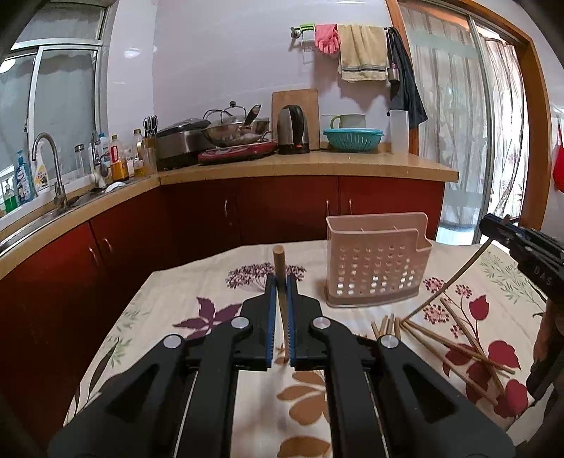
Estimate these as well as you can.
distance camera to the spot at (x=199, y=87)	1132 millimetres.
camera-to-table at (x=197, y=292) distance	409 millimetres.
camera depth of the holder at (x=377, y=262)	307 millimetres.
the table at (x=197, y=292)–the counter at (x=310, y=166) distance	469 millimetres.
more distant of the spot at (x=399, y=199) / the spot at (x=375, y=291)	The spot at (x=399, y=199).
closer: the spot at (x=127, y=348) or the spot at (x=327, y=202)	The spot at (x=127, y=348).
